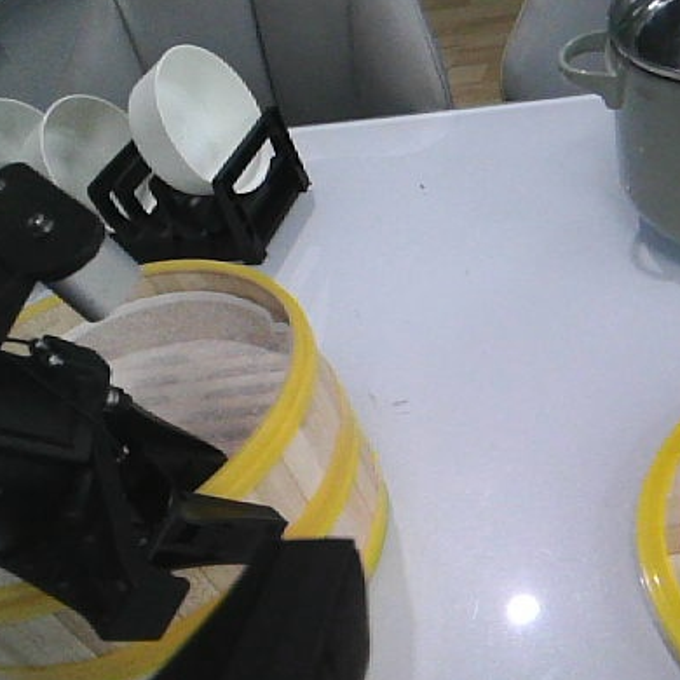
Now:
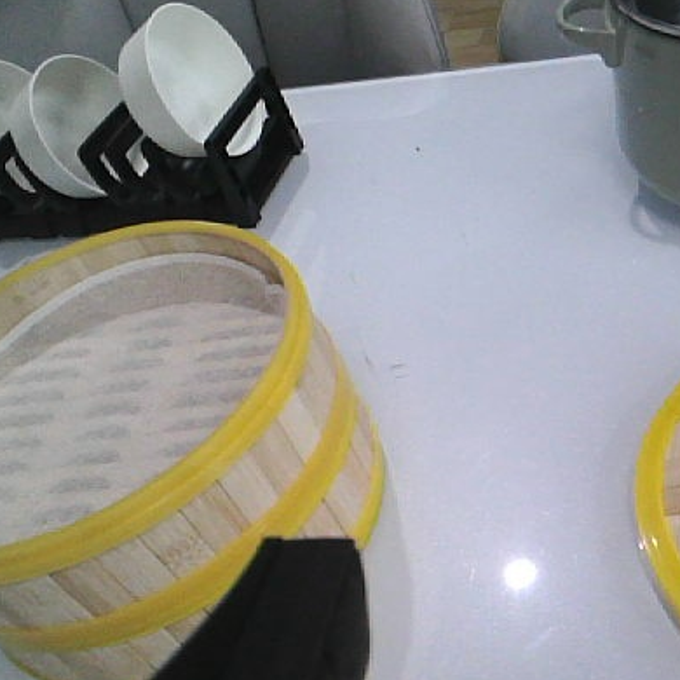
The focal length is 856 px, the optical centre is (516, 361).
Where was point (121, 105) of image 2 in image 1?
[130, 144]
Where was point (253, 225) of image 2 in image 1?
[259, 262]
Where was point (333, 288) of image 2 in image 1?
[338, 324]
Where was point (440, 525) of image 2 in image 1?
[442, 563]
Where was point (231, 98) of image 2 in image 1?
[239, 137]
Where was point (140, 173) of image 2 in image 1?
[148, 210]
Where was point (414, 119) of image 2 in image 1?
[418, 157]
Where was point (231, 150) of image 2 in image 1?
[238, 188]
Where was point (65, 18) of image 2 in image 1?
[76, 58]
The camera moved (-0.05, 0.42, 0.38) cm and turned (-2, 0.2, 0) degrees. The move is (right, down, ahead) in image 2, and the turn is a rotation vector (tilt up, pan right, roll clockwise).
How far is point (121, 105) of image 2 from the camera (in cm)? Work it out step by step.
Same point in image 1: (130, 144)
Lens distortion: small
With the camera's turn undone = (130, 144) rotated by (2, -0.2, 0) degrees = (123, 112)
Shift in y = 112 − 105 = 7 px, too small to triangulate
Depth ≈ 70.9 cm
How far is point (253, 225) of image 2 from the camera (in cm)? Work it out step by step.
Same point in image 1: (259, 262)
Lens distortion: small
With the camera's turn undone = (259, 262) rotated by (2, -0.2, 0) degrees = (255, 231)
Shift in y = 231 − 225 = 6 px, too small to triangulate
Depth ≈ 69.0 cm
